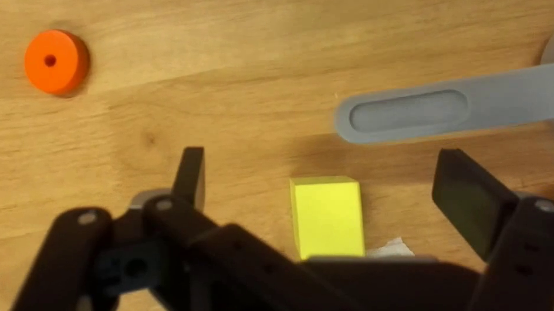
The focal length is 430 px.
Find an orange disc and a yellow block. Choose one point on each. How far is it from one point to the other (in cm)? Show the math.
Orange disc: at (57, 51), depth ≈ 24.5 cm
Yellow block: at (326, 197), depth ≈ 19.3 cm
Offset in the image plane ≈ 16.0 cm
Depth offset = 24.5 - 19.3 = 5.2 cm
Straight-line distance = √(offset in the image plane² + depth offset²) = √(16.0² + 5.2²) = 16.8 cm
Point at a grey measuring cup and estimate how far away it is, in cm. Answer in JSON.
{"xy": [548, 91], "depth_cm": 14.8}
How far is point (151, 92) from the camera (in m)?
0.243
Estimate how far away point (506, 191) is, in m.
0.126
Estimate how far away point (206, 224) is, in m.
0.107
